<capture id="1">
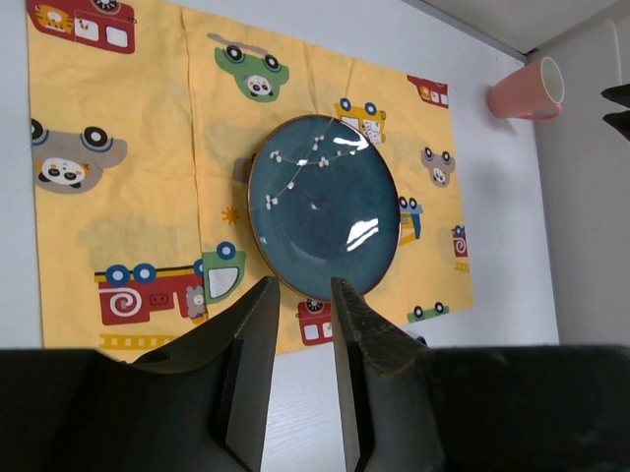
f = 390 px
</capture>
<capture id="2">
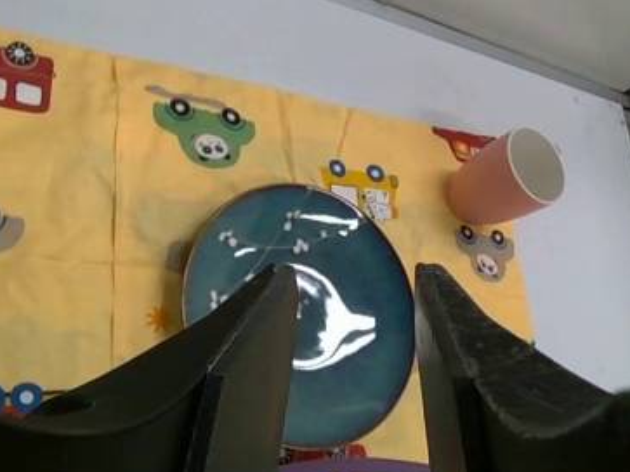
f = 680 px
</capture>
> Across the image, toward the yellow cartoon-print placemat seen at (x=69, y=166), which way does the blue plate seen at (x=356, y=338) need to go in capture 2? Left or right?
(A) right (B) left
B
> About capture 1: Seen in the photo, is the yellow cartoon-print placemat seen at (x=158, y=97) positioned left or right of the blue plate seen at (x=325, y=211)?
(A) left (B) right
A
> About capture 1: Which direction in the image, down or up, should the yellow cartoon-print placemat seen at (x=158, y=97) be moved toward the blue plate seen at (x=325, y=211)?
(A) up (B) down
B
